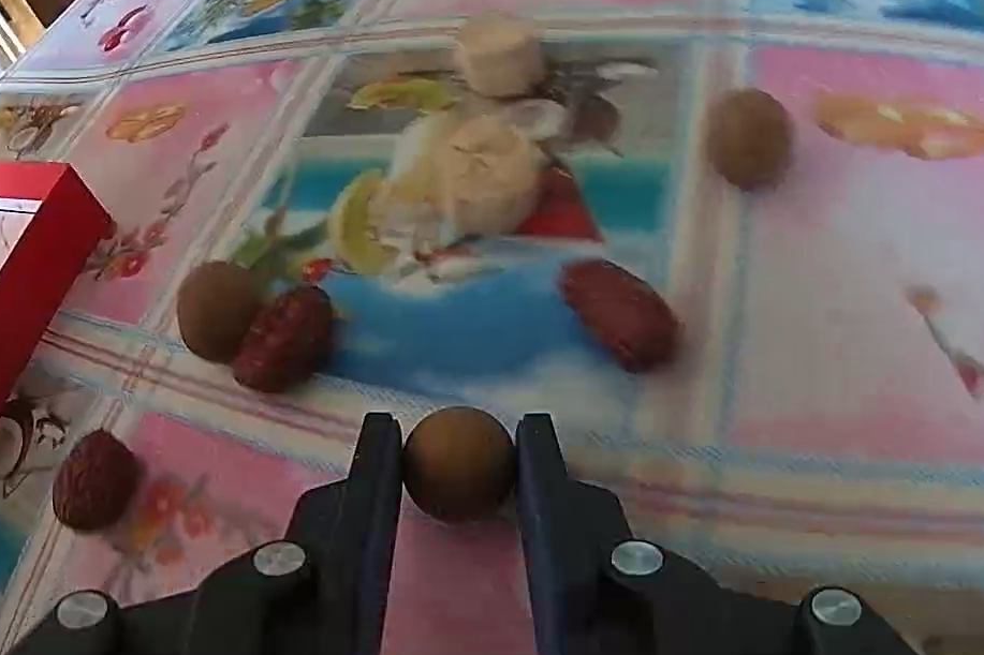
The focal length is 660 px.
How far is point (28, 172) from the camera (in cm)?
21.8
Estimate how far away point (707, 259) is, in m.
0.141
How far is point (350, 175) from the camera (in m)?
0.195
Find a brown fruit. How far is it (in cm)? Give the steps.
Position in the image: (628, 317)
Edge pixels: (592, 337), (646, 283)
Span in pixels = sqrt((646 - 592)^2 + (337 - 283)^2) = 76 px
Physical span ≈ 1.5 cm
Depth = focal length * physical span / span in pixels = 660 * 1.5 / 76 = 13.0 cm
